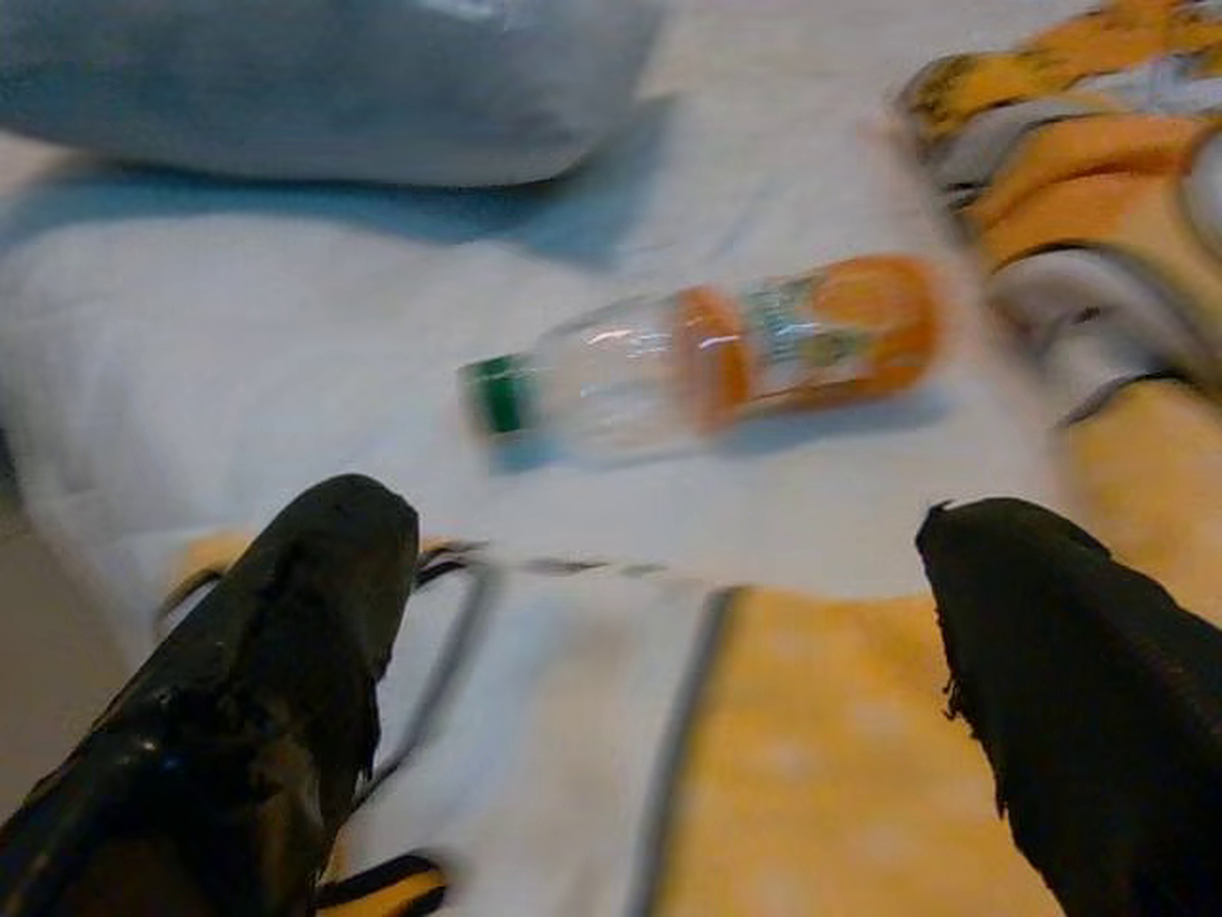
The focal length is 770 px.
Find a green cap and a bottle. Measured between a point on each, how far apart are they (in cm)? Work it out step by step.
Green cap: pixel (499, 383), depth ≈ 28.0 cm
Bottle: pixel (642, 377), depth ≈ 30.5 cm
Gap across the image ≈ 5.3 cm
Depth gap = 30.5 - 28.0 = 2.5 cm
Total distance = sqrt(gap across the image^2 + depth gap^2) = sqrt(5.3^2 + 2.5^2) = 5.9 cm
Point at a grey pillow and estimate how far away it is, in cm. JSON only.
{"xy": [354, 90], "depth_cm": 39.0}
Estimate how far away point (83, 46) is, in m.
0.399
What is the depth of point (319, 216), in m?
0.445
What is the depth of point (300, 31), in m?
0.378
